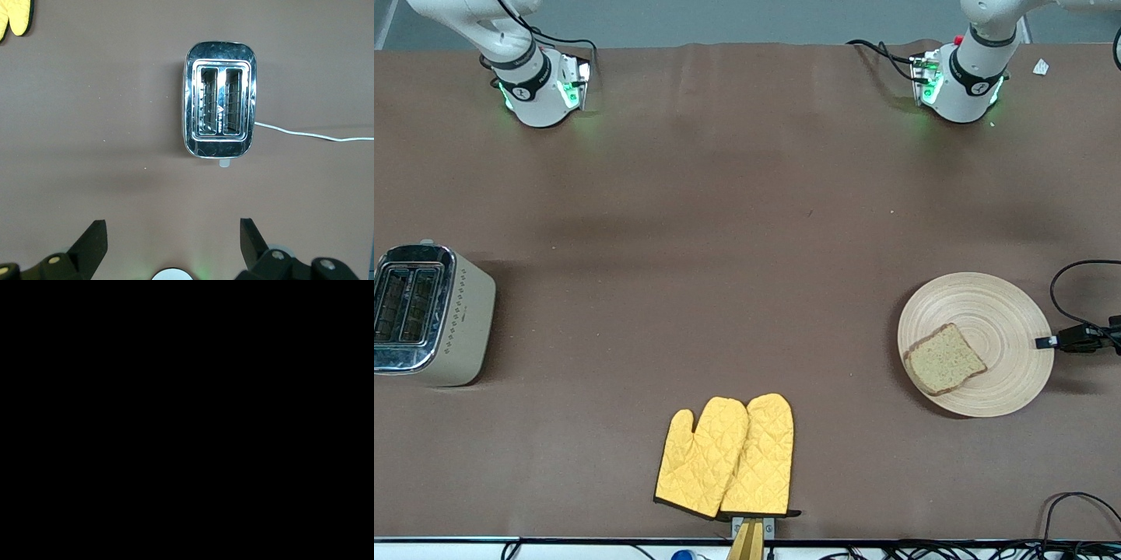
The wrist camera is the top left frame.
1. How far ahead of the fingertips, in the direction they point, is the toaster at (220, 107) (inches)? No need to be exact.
13
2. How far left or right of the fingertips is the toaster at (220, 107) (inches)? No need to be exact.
right: 3
